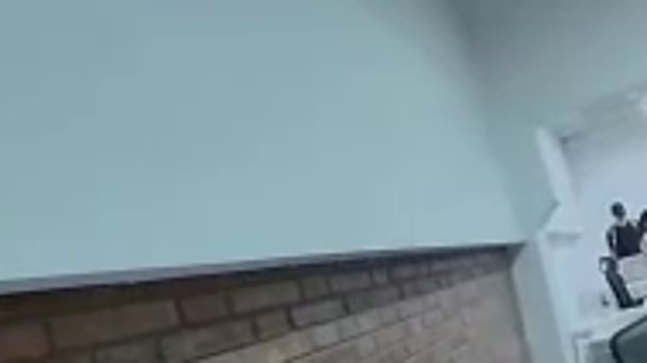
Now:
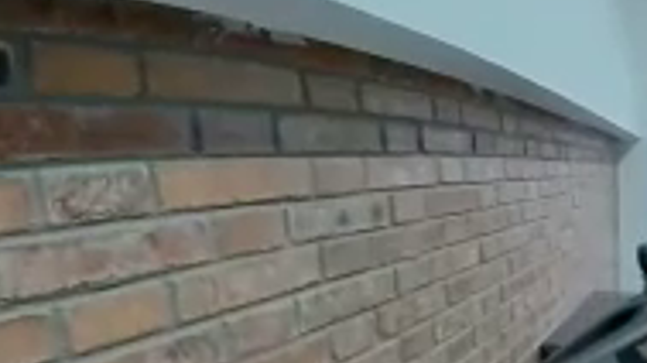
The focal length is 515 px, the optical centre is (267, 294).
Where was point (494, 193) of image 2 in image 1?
[373, 341]
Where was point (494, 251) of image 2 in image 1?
out of view
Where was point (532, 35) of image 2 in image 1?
[380, 209]
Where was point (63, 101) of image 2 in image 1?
out of view
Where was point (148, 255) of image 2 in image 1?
out of view
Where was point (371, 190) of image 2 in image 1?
out of view
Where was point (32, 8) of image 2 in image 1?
out of view
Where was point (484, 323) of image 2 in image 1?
out of view
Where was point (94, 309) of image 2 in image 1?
out of view
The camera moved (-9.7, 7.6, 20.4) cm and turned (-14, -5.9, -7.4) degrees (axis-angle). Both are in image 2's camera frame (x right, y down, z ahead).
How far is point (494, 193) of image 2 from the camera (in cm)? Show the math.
In image 1: (373, 341)
Lens distortion: too large to triangulate
Depth ≈ 113.8 cm
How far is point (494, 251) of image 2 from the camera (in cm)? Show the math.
In image 1: out of view, so can't triangulate
Depth ≈ 114.9 cm
